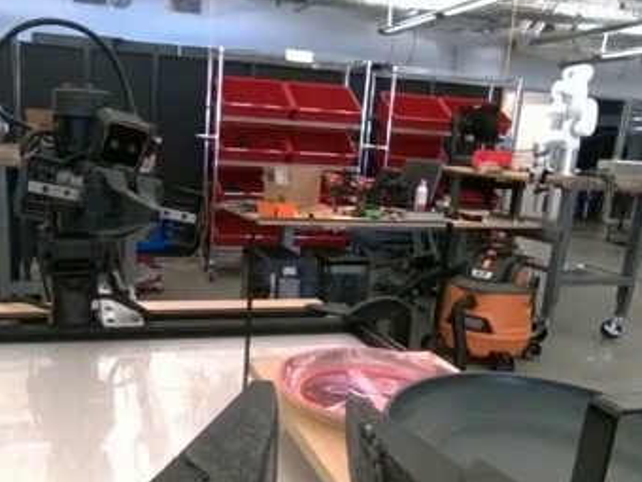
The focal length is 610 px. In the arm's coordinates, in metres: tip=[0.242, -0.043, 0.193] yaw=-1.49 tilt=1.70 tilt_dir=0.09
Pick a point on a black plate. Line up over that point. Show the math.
Black plate: at (501, 420)
Spot straight below the gripper: below the picture
Gap right in the picture ≈ 0.150 m
Gap up in the picture ≈ 0.240 m
Picture right, in the arm's axes = (cos(yaw), sin(yaw)) = (cos(-1.49), sin(-1.49)) = (0.081, -0.997)
Picture up, in the arm's axes = (-sin(yaw), cos(yaw)) = (0.997, 0.081)
Move = gap right * picture right + gap up * picture up = 0.150 * (0.081, -0.997) + 0.240 * (0.997, 0.081) = (0.251, -0.130) m
Target = tip + move = (0.242, -0.043) + (0.251, -0.130) = (0.493, -0.173) m
Distance to move = sqrt(0.251^2 + (-0.130)^2) = 0.283 m
Lined up to begin with (within 0.02 m)? 0.283 >= 0.02, so no
